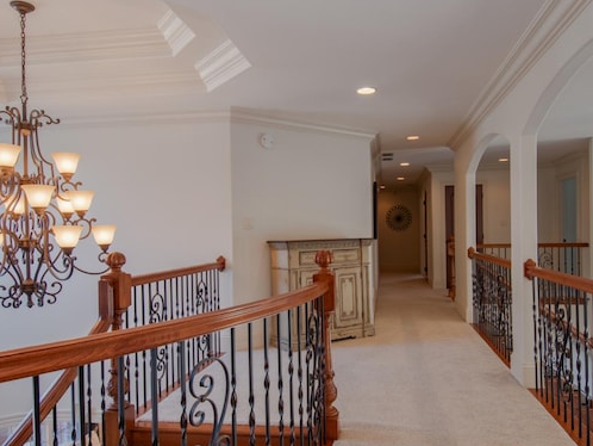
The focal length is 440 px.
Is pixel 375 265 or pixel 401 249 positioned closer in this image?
pixel 375 265

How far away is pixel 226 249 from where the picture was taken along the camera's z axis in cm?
462

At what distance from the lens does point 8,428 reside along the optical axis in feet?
17.2

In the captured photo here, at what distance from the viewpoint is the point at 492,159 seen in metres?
7.99

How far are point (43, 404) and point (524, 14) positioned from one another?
3313 millimetres

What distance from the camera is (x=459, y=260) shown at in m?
6.17

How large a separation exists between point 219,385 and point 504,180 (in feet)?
23.8

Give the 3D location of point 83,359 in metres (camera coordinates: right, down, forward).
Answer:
(-0.55, 0.35, 1.17)

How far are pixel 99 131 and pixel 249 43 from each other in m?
2.59

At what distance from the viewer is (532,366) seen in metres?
3.25

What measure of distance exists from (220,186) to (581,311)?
6.02 meters

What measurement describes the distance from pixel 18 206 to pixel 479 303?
4.73m

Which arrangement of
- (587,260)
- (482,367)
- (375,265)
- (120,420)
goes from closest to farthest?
(120,420) → (482,367) → (587,260) → (375,265)

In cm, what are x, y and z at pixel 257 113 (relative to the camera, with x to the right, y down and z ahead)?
(-40, -114, 469)

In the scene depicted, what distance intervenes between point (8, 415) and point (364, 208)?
4.76m

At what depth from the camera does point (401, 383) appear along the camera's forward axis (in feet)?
11.1

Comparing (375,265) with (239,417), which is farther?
(375,265)

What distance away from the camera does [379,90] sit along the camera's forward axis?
3.91 metres

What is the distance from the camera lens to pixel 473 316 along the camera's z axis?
5.34m

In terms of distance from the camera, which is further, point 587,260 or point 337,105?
point 587,260

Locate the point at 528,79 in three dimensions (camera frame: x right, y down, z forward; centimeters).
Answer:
(169, -104, 313)

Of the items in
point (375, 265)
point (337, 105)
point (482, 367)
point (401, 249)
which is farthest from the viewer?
point (401, 249)

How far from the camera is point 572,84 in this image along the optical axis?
389cm
